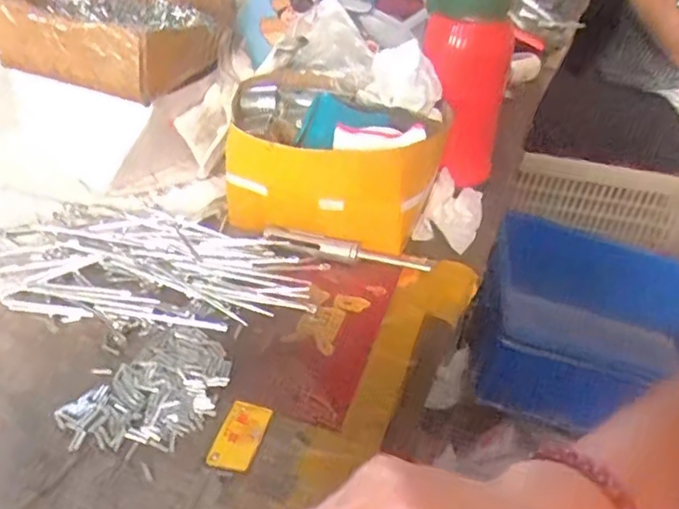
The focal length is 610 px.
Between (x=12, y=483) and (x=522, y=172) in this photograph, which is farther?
(x=522, y=172)

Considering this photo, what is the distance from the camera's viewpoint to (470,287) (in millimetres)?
496

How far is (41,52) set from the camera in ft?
1.63

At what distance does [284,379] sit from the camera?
39.3cm

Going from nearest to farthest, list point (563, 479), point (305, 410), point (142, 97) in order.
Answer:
point (563, 479) < point (305, 410) < point (142, 97)

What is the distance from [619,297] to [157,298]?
0.85m

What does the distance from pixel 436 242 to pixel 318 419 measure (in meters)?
0.20

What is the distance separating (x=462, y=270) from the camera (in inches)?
19.81

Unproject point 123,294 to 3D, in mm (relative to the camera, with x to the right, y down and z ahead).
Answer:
(-153, 29, 438)

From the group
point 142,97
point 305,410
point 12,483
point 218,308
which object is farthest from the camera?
point 142,97

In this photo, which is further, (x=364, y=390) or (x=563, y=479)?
(x=364, y=390)

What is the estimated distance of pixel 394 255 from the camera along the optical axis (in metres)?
0.49

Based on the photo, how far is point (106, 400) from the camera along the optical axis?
0.37 metres

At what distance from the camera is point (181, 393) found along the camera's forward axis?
0.37 m

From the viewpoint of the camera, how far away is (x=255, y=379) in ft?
1.28

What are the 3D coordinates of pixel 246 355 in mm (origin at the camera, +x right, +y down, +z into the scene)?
(-62, 67, 406)

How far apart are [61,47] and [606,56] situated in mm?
1060

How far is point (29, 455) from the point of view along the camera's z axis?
33.5cm

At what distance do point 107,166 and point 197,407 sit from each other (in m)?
0.28

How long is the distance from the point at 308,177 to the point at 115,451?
0.23m

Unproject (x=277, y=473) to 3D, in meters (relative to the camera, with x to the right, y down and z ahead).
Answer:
(-0.034, 0.119, 0.335)

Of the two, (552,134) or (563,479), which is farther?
(552,134)

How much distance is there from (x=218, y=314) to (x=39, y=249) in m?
0.15
